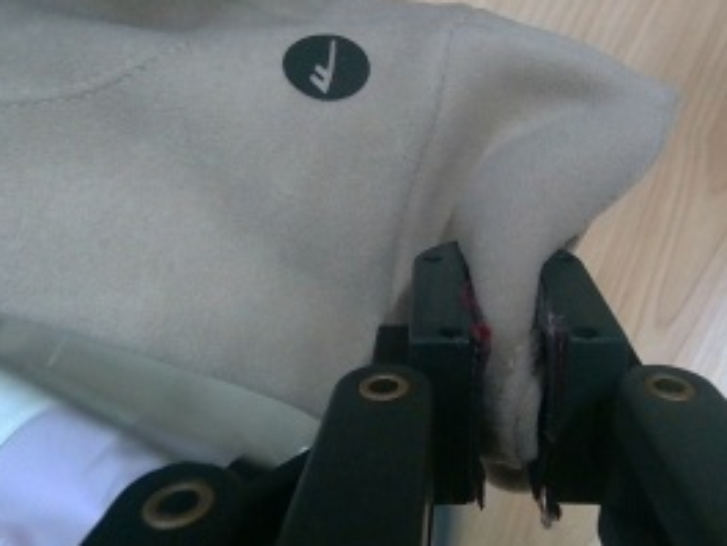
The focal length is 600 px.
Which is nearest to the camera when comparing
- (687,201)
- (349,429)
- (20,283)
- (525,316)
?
(349,429)

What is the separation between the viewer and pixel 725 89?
225 millimetres

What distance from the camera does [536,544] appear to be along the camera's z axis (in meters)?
0.19

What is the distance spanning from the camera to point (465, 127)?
0.12m

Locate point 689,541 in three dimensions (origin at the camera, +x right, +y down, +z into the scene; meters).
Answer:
(0.030, 0.025, 0.051)

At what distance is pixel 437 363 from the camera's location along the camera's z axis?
78 mm

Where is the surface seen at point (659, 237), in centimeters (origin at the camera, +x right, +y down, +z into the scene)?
(11.3, -1.4, 21.4)

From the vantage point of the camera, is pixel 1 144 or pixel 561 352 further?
pixel 1 144

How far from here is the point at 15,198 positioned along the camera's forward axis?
0.420ft

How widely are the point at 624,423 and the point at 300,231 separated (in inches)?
3.08

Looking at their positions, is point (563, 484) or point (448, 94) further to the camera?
point (448, 94)

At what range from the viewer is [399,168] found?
12.5cm

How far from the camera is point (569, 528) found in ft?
0.62

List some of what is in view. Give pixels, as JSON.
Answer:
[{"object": "round black logo", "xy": [327, 67]}]

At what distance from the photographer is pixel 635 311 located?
0.681 feet

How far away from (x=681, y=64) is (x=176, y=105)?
206 mm

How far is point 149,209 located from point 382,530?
0.10m
